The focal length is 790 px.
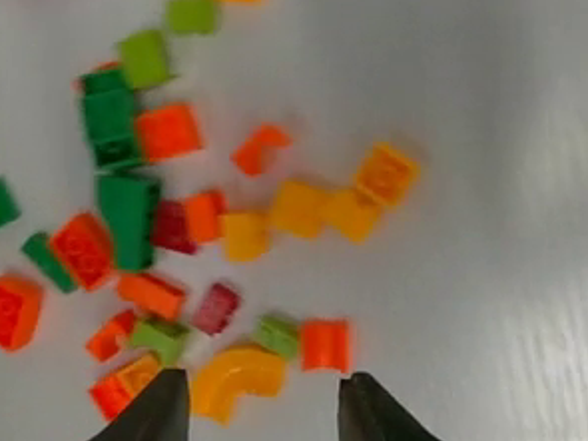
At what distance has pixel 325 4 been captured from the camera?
25.5 cm

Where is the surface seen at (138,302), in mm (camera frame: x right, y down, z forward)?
(-54, 29, 273)

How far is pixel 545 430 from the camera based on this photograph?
0.255 m

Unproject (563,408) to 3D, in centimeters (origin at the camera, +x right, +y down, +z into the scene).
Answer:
(8.7, 6.1, 25.2)

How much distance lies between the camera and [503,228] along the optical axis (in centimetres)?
25.0

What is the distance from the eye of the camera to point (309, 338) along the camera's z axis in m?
0.264

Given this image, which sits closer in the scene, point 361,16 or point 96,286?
point 361,16

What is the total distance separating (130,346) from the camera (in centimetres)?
27.0

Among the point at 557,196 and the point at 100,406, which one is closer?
the point at 557,196

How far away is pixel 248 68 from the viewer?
26.2cm

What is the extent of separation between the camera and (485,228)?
0.252 meters

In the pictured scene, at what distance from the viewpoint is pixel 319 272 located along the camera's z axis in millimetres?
265

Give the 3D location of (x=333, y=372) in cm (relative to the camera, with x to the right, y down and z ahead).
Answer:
(1.4, 5.2, 26.8)

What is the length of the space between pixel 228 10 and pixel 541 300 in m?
0.138

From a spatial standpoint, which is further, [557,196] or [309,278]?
[309,278]

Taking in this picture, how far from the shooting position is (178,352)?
272mm

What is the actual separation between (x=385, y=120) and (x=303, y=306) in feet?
0.221

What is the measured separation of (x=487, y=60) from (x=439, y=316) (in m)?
0.082

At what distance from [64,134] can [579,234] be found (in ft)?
0.580

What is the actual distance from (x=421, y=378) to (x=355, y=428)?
0.144 metres

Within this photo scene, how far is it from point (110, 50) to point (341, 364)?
133mm
